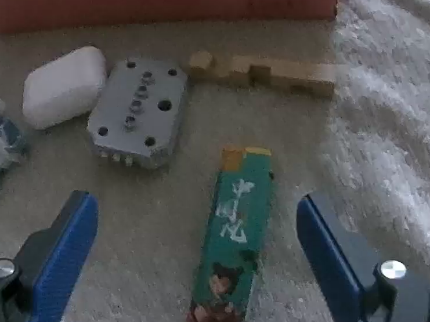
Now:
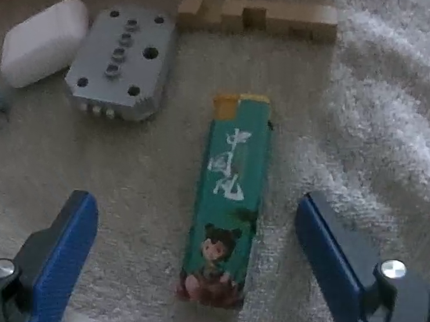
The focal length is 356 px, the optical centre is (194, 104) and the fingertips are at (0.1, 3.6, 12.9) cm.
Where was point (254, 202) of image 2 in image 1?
[255, 243]
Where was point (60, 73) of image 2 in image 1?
[80, 119]
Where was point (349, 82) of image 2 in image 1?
[343, 135]
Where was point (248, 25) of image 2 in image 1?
[253, 81]
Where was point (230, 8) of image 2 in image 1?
[238, 65]
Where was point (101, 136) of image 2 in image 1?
[119, 181]
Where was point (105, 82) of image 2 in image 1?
[123, 133]
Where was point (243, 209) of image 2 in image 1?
[246, 250]
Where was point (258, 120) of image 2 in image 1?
[261, 172]
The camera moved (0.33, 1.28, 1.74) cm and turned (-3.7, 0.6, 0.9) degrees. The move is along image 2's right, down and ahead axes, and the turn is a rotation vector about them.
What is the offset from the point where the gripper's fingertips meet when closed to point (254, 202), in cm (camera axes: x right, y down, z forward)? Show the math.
In image 1: (255, 243)
Lens distortion: too large to triangulate
Depth by eye ≈ 11.7 cm
Right of the camera = (x − centre x) × depth ÷ focal length = (254 − 194) × 11.7 ÷ 356 = 2.0 cm
Down from the camera = (y − centre y) × depth ÷ focal length = (202 − 104) × 11.7 ÷ 356 = 3.2 cm
Offset = (right, down, depth) − fingertips = (2.0, 3.2, 11.7) − (0.1, 3.6, 12.9) = (1.9, -0.4, -1.2) cm
Would the fingertips close on that exact spot? yes
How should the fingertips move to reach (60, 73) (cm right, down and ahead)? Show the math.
In image 1: (80, 119)
Lens distortion: small
Corrected for the turn = (80, 119) rotated by (3.7, -0.6, -0.9) degrees = (76, 98)
Disparity in y = 98 − 73 = 25 px
Pixels from centre = 98 − 104 = -6 px
Depth = (focal length × move down − pixels from centre × move ahead) ÷ disparity = (356 × 1.28 − (-6) × 1.74) ÷ 25 = (455.68 − (-10.44)) ÷ 25 = 466.12 ÷ 25 = 18.6 cm
Right of the camera ≈ -7.4 cm
Down from the camera ≈ -1.7 cm
Offset = (right, down, depth) − fingertips = (-7.4, -1.7, 18.6) − (0.1, 3.6, 12.9) = (-7.5, -5.3, 5.7) cm
Would the fingertips close on that exact spot? no
